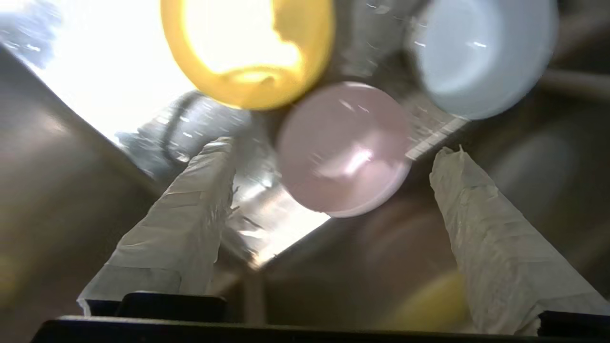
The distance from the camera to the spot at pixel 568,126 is 0.250 m.
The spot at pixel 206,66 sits 0.236 m from the camera.
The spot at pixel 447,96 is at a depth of 0.280 m.
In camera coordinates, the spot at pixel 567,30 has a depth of 0.252 m.
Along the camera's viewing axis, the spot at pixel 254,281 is 0.336 m out.
